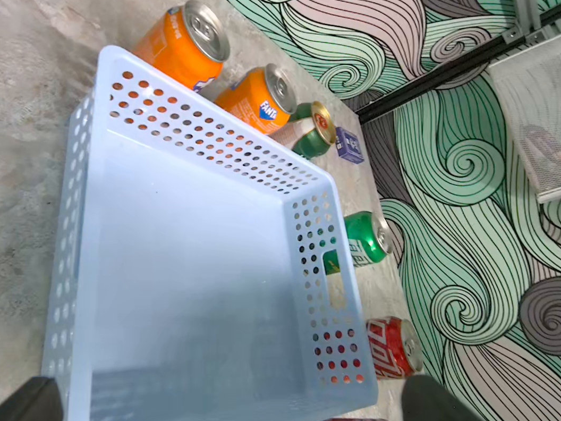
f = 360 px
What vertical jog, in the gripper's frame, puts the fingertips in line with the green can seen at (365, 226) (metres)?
Down by 0.15 metres
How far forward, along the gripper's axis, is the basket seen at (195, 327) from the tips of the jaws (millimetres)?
Around 180 millimetres
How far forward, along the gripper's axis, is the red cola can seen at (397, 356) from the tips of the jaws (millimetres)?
Around 213 millimetres
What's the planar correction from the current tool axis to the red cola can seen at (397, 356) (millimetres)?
Right by 186 millimetres, then down by 243 millimetres
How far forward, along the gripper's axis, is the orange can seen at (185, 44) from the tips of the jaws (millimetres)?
Around 244 millimetres
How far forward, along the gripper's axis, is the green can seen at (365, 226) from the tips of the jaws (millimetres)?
Around 319 millimetres
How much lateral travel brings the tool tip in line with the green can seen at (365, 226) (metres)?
Right by 0.17 metres
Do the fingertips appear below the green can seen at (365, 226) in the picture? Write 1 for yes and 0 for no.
1
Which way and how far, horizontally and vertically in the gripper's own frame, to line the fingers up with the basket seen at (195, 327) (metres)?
Left by 0.03 metres, then down by 0.17 metres
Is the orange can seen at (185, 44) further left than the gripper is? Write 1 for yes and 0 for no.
1
